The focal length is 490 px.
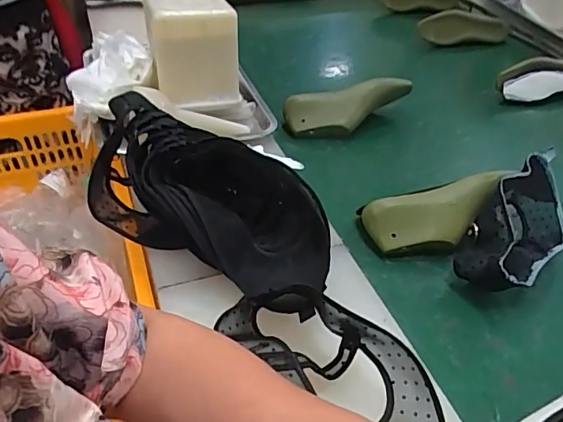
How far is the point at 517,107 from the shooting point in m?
1.104

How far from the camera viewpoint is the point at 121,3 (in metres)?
1.318

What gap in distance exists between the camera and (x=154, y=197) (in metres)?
0.596

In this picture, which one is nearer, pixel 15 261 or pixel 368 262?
pixel 15 261

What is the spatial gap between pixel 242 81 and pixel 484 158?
0.523 m

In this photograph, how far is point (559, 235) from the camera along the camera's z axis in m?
0.718

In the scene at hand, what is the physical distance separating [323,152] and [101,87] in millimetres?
398

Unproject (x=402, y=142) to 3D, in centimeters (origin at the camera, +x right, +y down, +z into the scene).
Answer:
(23.5, -13.3, 96.0)

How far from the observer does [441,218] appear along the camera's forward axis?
715mm

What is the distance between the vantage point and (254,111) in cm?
92.7

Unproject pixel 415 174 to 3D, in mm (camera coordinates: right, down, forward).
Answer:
(249, -68, 915)

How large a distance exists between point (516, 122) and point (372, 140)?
37.9cm

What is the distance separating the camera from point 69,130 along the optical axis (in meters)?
1.017

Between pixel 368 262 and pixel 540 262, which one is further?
pixel 368 262

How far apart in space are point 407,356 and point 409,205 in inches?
12.04

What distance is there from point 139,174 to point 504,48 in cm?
110.9

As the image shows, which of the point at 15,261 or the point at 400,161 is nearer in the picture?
the point at 15,261

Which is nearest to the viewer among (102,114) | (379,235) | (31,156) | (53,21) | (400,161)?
(379,235)

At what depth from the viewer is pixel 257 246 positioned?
0.611 meters

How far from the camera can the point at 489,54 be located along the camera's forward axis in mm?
1320

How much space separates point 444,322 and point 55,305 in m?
0.492

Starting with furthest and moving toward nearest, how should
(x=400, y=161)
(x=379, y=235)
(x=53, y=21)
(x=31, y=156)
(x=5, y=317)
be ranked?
(x=53, y=21), (x=31, y=156), (x=400, y=161), (x=379, y=235), (x=5, y=317)

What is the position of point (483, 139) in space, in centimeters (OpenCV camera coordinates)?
(42.5, -15.0, 103.3)
